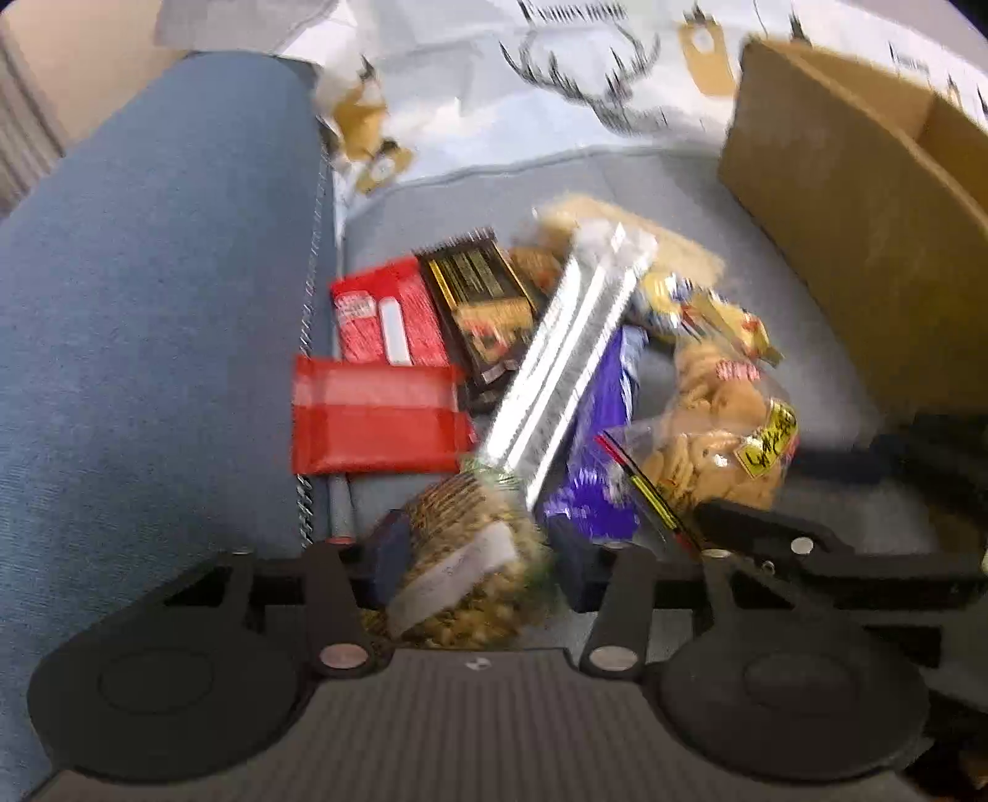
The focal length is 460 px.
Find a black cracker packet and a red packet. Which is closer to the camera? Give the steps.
Black cracker packet: at (485, 305), depth ~ 23.4 cm
Red packet: at (358, 419), depth ~ 19.5 cm
Depths: 19.5 < 23.4
Closer: red packet
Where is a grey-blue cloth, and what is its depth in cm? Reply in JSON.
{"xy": [155, 266], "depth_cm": 11.4}
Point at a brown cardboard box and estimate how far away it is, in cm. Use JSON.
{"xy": [828, 134], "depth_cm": 16.5}
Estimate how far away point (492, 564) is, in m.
0.133
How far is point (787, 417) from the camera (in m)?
0.146
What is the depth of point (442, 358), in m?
0.233
